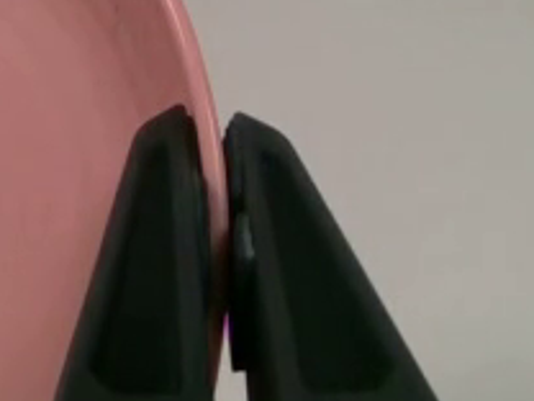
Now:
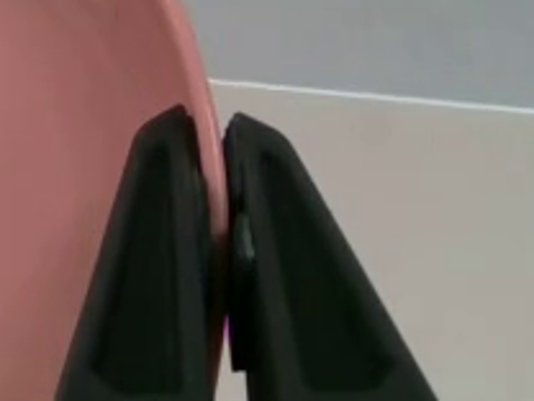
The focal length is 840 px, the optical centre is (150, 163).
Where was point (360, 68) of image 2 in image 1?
out of view
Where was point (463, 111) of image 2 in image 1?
out of view
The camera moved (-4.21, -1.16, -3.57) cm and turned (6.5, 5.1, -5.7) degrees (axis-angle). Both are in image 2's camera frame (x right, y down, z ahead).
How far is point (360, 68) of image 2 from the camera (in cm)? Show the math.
Match in image 1: out of view, so can't triangulate
Depth by eye ≈ 66.4 cm
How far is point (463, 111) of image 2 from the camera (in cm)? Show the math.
Match in image 1: out of view, so can't triangulate
Depth by eye ≈ 63.4 cm
